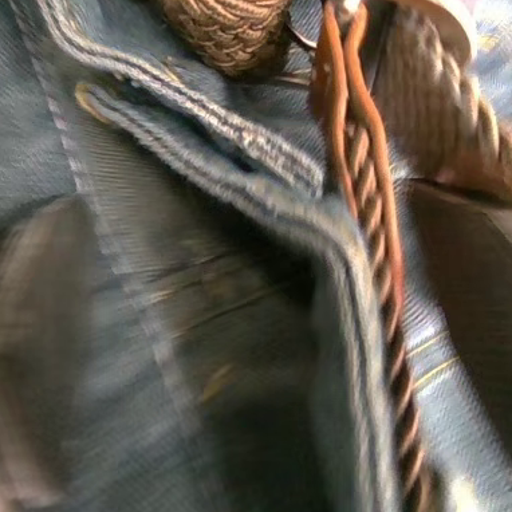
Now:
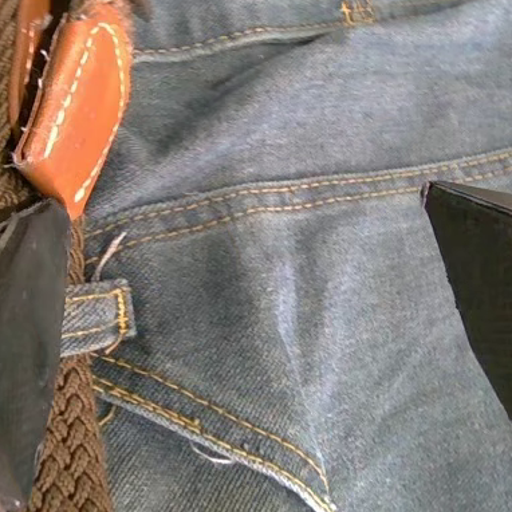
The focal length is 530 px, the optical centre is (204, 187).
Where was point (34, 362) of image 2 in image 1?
on the gripper
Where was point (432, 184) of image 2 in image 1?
on the gripper
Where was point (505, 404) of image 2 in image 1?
on the gripper
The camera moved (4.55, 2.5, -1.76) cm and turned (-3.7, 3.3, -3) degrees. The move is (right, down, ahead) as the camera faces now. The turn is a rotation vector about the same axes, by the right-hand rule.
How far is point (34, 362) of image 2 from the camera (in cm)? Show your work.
In image 1: it moves with the camera, so can't triangulate
Depth by eye ≈ 7.7 cm
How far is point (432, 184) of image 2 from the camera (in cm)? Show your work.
In image 1: it moves with the camera, so can't triangulate
Depth by eye ≈ 10.1 cm
